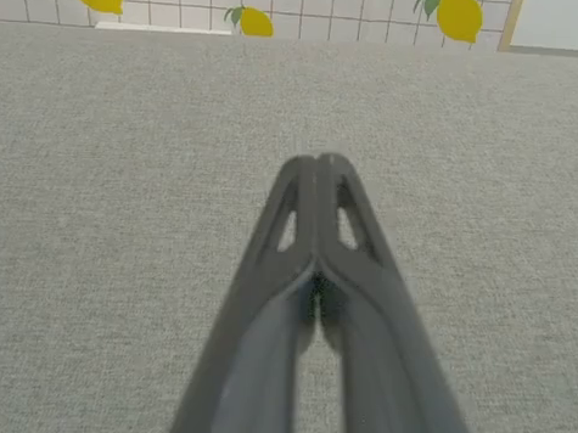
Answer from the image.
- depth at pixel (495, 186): 31.2 cm
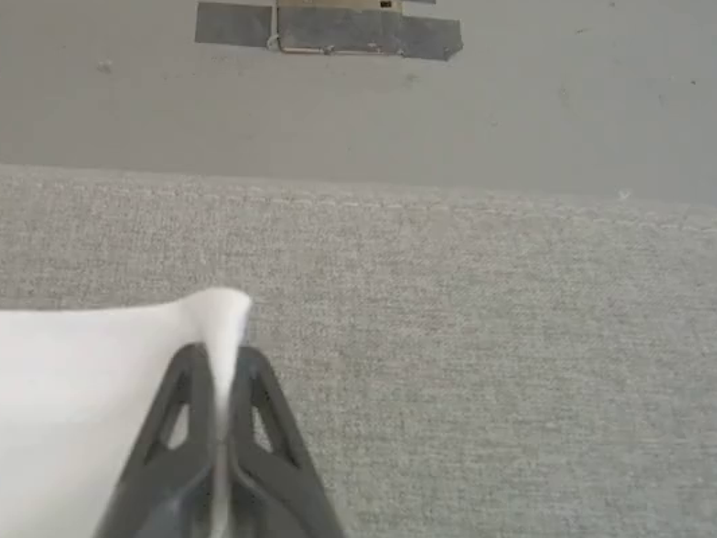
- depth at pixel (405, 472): 14.0 cm
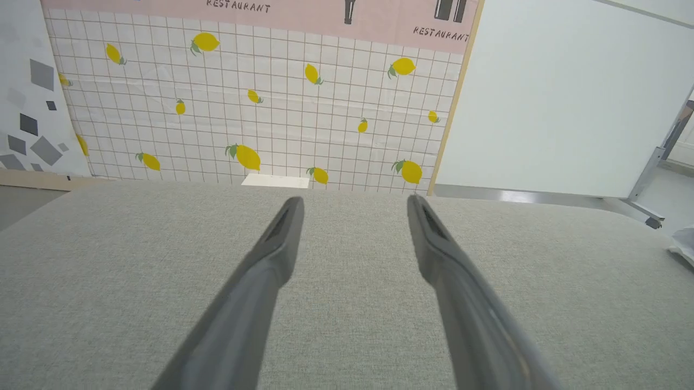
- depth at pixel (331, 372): 19.4 cm
